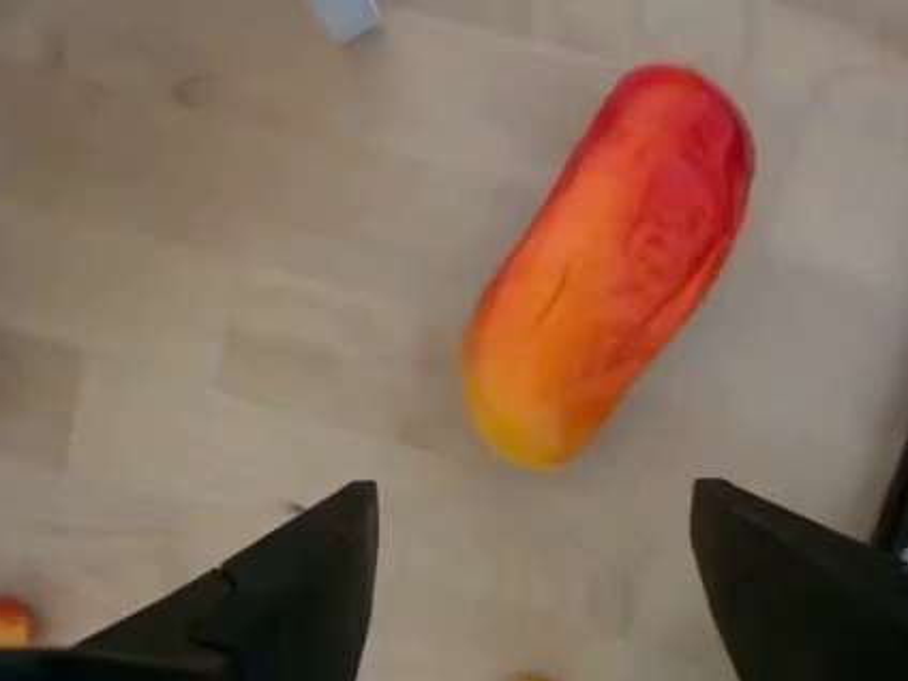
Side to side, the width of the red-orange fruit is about 5.0 centimetres.
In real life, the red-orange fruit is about 11.6 centimetres long.
